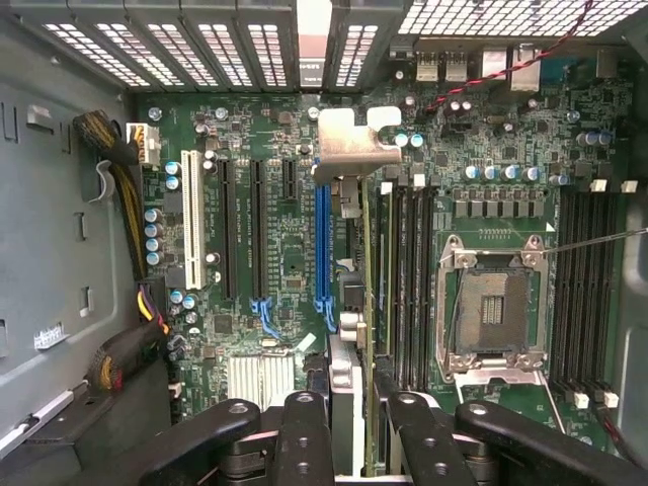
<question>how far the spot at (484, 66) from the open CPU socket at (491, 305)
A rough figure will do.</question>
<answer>Estimated: 0.15m.</answer>
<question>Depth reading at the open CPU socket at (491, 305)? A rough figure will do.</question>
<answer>I'd say 0.27m.</answer>
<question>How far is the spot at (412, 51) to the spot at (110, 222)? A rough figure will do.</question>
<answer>My estimate is 0.20m.</answer>
